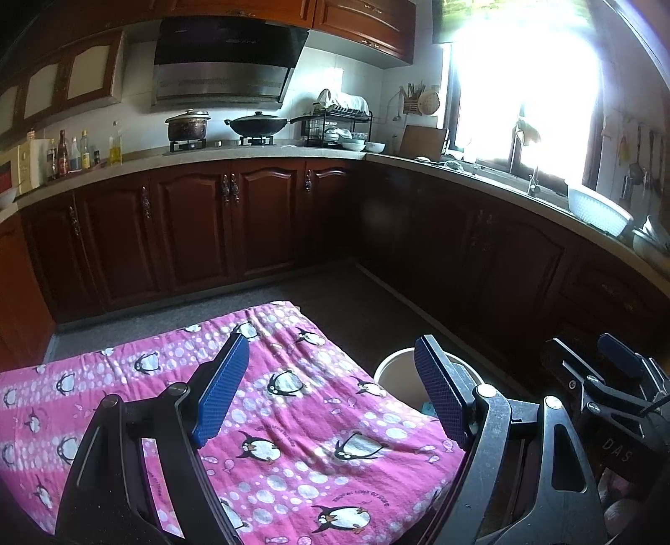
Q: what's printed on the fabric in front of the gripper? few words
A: penguins and pale bubble-like spots
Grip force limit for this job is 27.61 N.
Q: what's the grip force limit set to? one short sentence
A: The grip force limit is 27.61 N.
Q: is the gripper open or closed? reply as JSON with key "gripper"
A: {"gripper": "open"}
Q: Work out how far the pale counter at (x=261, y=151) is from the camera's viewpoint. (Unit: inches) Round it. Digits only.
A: 44
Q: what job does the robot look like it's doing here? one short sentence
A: It seems to be working with a pink cloth spread out in a kitchen, maybe to fold or straighten it.
